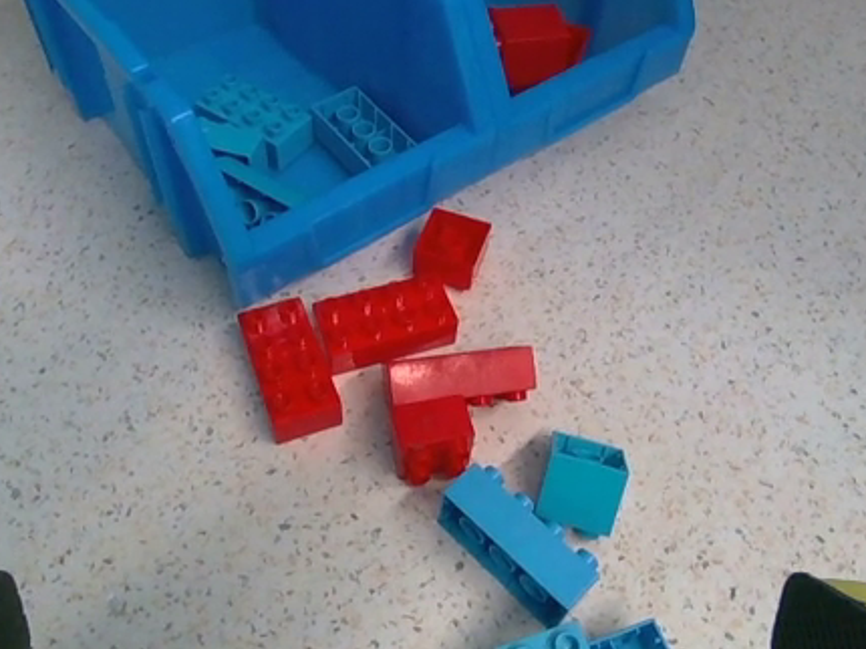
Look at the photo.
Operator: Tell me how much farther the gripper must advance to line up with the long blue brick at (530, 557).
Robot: 15.4 cm
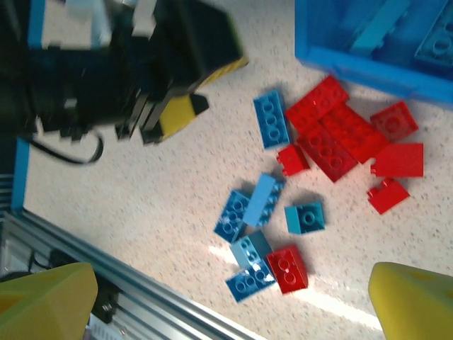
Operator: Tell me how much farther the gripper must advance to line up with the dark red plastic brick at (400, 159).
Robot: 16.6 cm
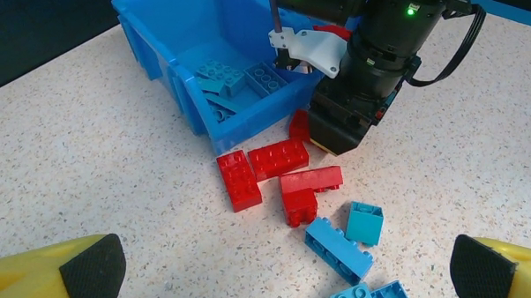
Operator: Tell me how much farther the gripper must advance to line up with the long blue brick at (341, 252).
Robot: 15.2 cm
